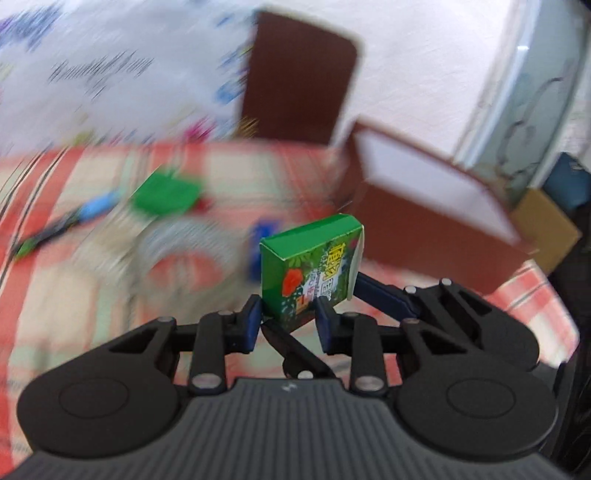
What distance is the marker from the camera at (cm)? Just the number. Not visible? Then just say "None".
22.1
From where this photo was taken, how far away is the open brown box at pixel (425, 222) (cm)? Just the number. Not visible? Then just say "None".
25.4
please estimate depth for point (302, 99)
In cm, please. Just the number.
44.9
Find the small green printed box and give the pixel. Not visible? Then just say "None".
(310, 266)
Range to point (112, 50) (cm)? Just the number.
27.0
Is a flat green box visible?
yes
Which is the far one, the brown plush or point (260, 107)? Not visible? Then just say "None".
None
